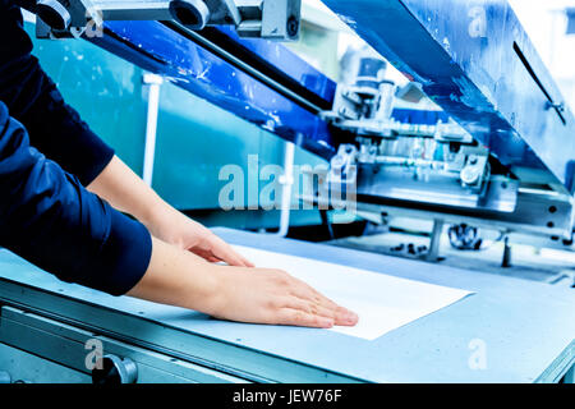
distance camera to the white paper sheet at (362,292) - 116.1 cm
